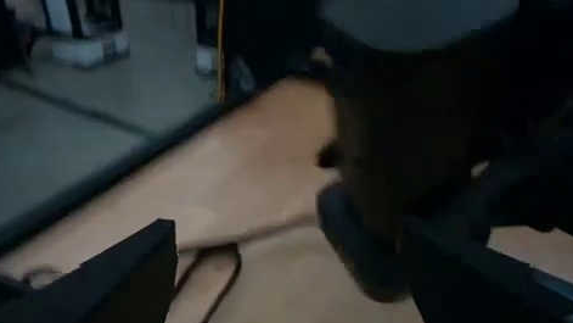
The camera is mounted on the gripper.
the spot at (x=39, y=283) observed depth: 0.31m
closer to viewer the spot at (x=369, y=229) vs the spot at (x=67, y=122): The spot at (x=369, y=229)
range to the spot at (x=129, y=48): 3.44m
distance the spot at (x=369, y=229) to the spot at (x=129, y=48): 3.70m
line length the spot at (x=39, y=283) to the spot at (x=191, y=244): 0.13m
